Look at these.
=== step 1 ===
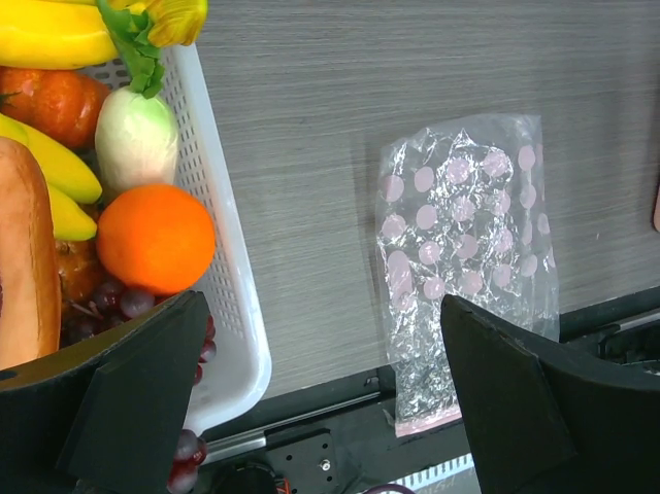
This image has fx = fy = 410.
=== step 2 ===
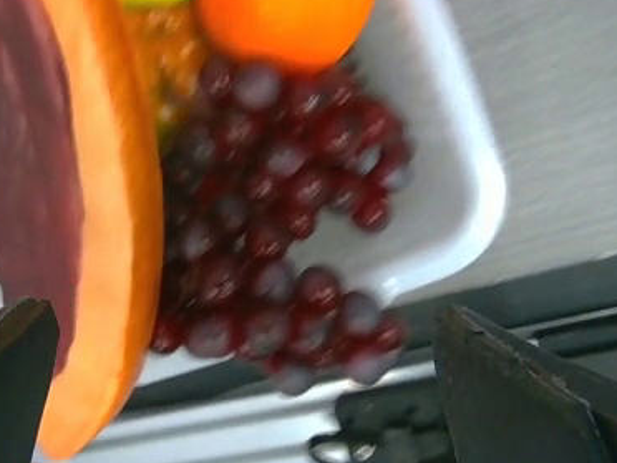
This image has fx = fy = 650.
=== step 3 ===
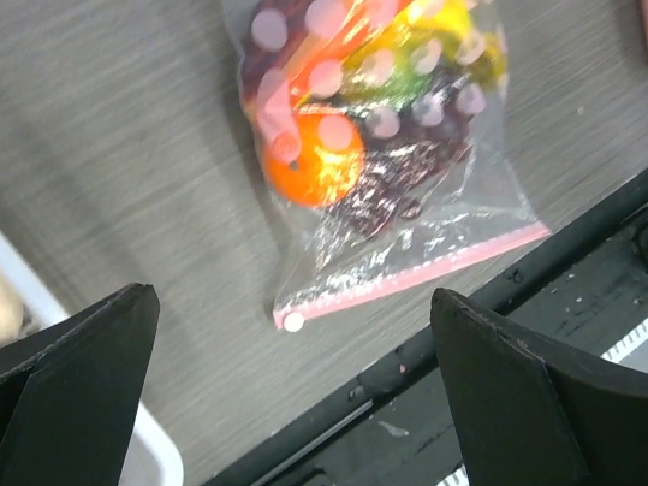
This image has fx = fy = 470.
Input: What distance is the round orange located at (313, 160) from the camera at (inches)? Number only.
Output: 13.0
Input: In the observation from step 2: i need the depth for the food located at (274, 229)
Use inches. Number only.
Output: 10.9
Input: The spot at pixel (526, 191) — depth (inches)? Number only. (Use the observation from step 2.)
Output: 14.5
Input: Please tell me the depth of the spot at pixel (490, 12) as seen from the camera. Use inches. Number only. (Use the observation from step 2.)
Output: 13.5
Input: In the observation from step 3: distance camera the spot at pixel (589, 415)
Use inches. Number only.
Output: 2.8
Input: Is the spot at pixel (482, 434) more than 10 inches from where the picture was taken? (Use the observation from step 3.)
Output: no
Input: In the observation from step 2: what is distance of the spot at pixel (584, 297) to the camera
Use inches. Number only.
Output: 15.2
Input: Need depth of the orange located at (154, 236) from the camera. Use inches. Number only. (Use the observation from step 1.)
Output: 9.9
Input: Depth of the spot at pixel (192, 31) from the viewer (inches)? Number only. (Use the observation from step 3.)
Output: 14.5
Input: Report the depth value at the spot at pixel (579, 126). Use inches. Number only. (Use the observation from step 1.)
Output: 20.2
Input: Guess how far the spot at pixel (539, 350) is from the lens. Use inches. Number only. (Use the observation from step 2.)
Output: 4.4
